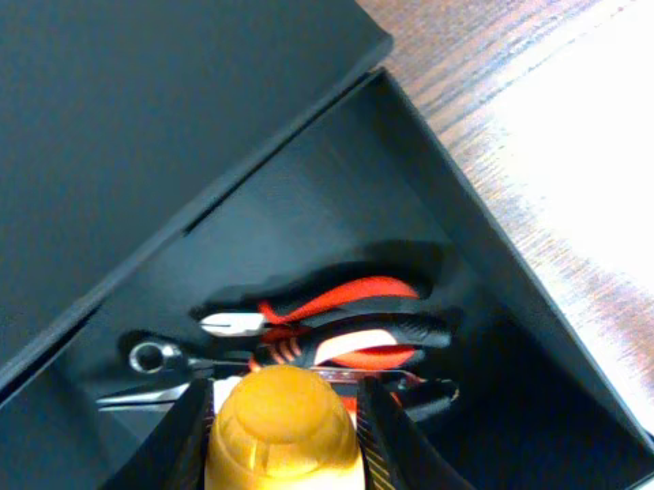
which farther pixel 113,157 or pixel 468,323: pixel 468,323
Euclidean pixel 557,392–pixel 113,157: 0.217 m
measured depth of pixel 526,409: 0.224 m
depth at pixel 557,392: 0.217 m
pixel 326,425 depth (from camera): 0.075 m
